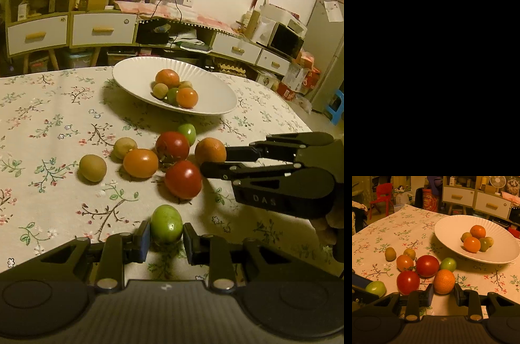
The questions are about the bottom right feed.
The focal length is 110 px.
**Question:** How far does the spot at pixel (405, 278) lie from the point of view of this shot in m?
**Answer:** 0.153m

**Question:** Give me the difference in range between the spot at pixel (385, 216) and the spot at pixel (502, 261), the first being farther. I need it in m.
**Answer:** 1.224m

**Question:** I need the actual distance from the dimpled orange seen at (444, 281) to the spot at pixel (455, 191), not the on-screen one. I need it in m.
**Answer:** 1.184m

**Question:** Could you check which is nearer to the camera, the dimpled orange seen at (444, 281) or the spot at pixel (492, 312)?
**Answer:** the spot at pixel (492, 312)

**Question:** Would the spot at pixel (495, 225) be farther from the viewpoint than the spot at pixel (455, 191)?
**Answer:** no

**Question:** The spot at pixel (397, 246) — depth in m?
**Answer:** 0.255m

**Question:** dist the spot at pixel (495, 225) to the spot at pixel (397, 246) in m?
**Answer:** 0.281m

